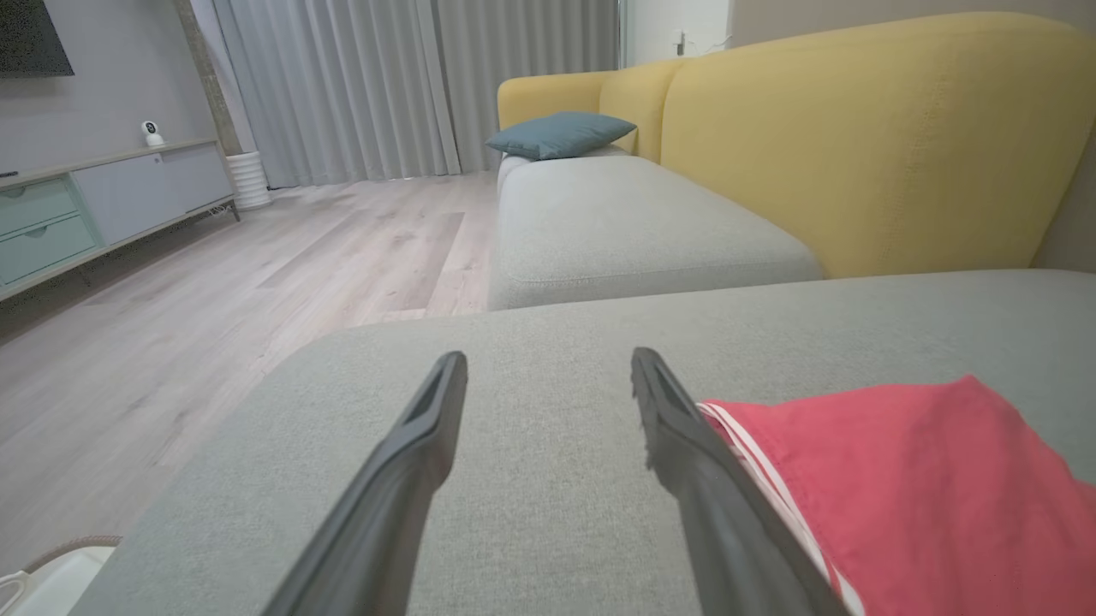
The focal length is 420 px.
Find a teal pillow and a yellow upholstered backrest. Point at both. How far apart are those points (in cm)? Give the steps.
Teal pillow: at (561, 135), depth ≈ 162.8 cm
Yellow upholstered backrest: at (892, 133), depth ≈ 57.8 cm
Gap across the image ≈ 64.5 cm
Depth gap = 162.8 - 57.8 = 105.0 cm
Straight-line distance = sqrt(gap across the image^2 + depth gap^2) = sqrt(64.5^2 + 105.0^2) = 123.2 cm
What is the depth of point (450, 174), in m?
3.58
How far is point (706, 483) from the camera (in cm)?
6.9
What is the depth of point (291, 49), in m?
3.09
